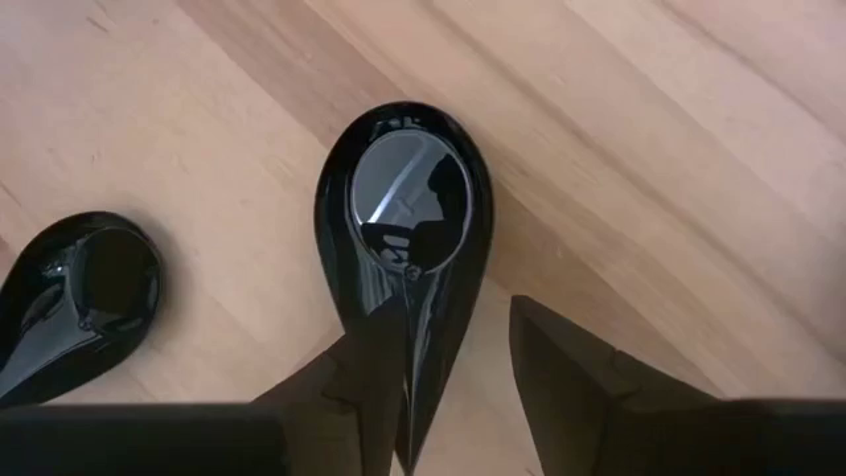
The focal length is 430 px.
Prompt: Give the distance from the end effector fingertips to the glossy black teardrop mini plate at (81, 292). (Unit: centimetres) Just the number.
Response: 12.4

